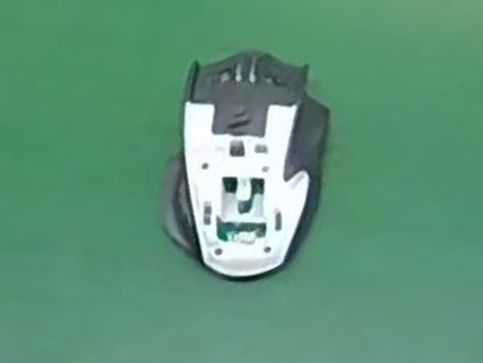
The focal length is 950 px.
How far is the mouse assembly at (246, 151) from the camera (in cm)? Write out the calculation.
Endpoints: (246, 51), (246, 279)
Physical span ≈ 11.3 cm
Span in pixels = 279 - 51 = 228 px
Distance = focal length * physical span / span in pixels = 950 * 11.3 / 228 = 47.1 cm
